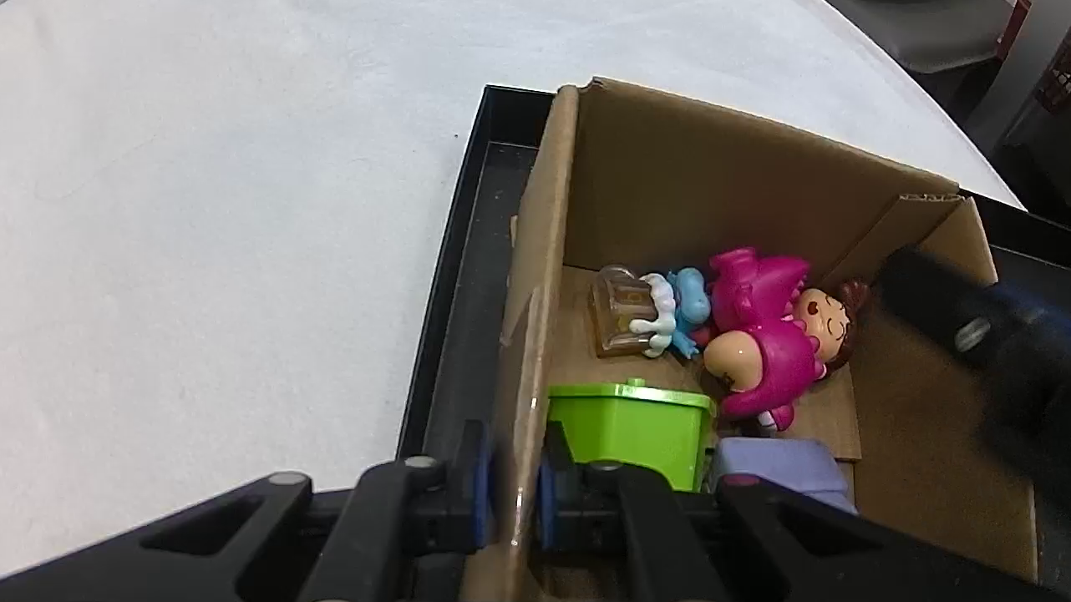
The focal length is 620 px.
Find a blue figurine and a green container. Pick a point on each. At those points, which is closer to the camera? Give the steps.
Blue figurine: pixel (690, 290), depth ≈ 21.0 cm
Green container: pixel (635, 422), depth ≈ 15.8 cm
Depths: 15.8 < 21.0
Closer to the camera: green container
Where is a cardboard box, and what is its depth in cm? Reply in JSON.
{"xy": [639, 177], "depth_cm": 19.1}
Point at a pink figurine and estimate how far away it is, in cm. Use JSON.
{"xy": [783, 331], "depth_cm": 19.1}
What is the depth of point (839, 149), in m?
0.17
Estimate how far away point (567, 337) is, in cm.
22.0
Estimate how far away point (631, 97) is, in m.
0.17
